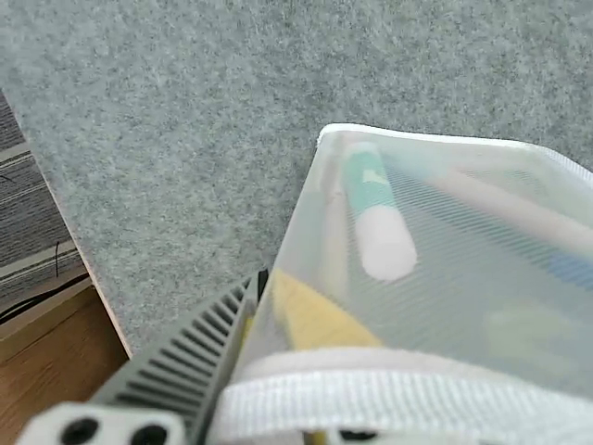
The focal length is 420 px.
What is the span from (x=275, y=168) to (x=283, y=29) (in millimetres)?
78

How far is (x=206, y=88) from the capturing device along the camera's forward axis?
24.4cm

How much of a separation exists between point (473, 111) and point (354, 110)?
0.07m

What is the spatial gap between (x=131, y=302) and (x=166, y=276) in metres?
0.03

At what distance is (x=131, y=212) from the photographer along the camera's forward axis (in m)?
0.25

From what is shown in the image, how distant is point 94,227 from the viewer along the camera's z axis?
25.2 cm

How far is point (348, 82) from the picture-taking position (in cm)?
24.6

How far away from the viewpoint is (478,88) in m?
0.25

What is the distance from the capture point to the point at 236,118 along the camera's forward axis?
24.6 cm

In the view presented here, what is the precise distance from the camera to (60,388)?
32.6cm

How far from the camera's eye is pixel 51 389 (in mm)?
317

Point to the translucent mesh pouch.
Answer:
[445,307]

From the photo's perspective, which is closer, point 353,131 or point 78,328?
point 353,131

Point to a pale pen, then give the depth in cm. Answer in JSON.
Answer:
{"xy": [519, 209], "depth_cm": 19.2}

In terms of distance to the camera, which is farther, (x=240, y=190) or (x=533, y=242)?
(x=240, y=190)

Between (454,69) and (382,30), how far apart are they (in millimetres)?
48

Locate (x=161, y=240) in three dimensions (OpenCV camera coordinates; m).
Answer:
(-0.075, 0.014, 0.254)

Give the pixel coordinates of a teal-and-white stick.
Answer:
(375, 217)

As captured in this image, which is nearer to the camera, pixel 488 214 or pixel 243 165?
pixel 488 214

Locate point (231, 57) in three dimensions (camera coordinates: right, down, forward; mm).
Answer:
(-31, -91, 241)
